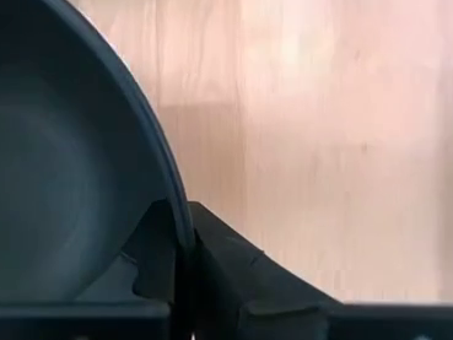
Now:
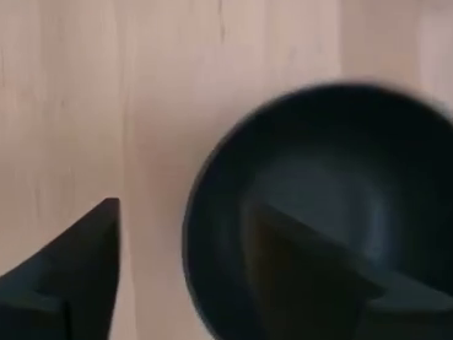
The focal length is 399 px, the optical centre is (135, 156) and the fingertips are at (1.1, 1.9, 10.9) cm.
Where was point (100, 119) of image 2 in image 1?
[407, 75]
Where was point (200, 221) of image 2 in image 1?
out of view
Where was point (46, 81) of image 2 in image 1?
[336, 27]
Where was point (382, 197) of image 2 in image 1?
out of view
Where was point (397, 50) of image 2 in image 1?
out of view
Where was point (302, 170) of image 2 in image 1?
out of view
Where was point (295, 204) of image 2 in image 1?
out of view
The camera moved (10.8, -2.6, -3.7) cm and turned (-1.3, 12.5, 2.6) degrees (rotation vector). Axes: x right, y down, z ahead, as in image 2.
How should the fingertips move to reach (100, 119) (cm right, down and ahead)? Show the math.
Same point in image 1: (407, 75)
Lens distortion: small
With the camera's turn undone = (407, 75) rotated by (1.3, -12.5, -2.6) degrees = (292, 66)
Disparity in x = 292 - 100 = 192 px
Pixels from centre = 292 - 135 = 157 px
Depth = (focal length * move right - pixels from centre * move ahead) / disparity = (399 * 10.8 - 157 * (-3.7)) / 192 = (4309.2 - (-580.9)) / 192 = 4890.1 / 192 = 25.5 cm
Right of the camera = (x - centre x) * depth / focal length = (100 - 135) * 25.5 / 399 = -2.2 cm
Down from the camera = (y - centre y) * depth / focal length = (119 - 156) * 25.5 / 399 = -2.4 cm
Offset = (right, down, depth) - fingertips = (-2.2, -2.4, 25.5) - (1.1, 1.9, 10.9) = (-3.3, -4.3, 14.6) cm
Is that point where the fingertips would close? no
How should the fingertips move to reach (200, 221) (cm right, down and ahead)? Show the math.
Same point in image 1: out of view, so can't triangulate
Depth by eye ~ 22.3 cm
Right of the camera = (x - centre x) * depth / focal length = (200 - 135) * 22.3 / 399 = 3.6 cm
Down from the camera = (y - centre y) * depth / focal length = (221 - 156) * 22.3 / 399 = 3.6 cm
Offset = (right, down, depth) - fingertips = (3.6, 3.6, 22.3) - (1.1, 1.9, 10.9) = (2.5, 1.7, 11.4) cm
Is that point where the fingertips would close? no
